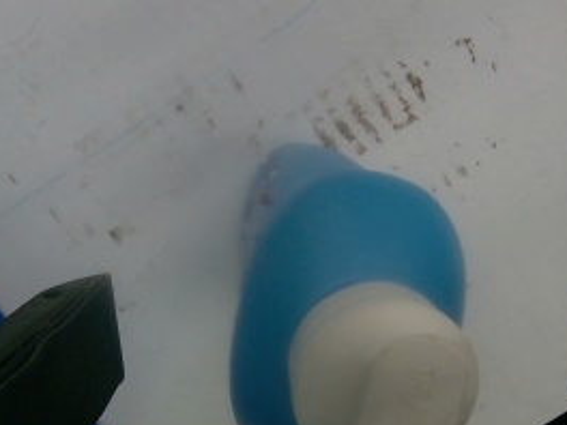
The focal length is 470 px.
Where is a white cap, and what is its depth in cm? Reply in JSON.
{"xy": [383, 359], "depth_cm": 6.8}
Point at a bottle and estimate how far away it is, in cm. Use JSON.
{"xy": [353, 372], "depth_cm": 7.1}
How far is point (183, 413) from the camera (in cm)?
28.3
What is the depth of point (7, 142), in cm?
23.5
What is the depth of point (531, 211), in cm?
27.3
